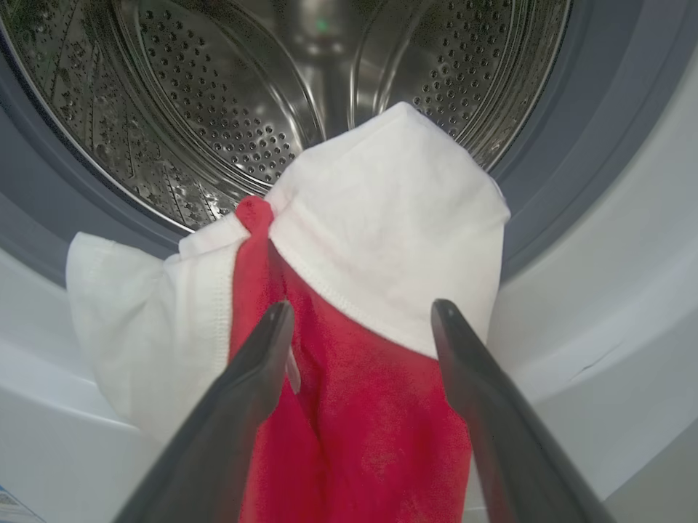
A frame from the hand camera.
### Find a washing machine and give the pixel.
(659, 255)

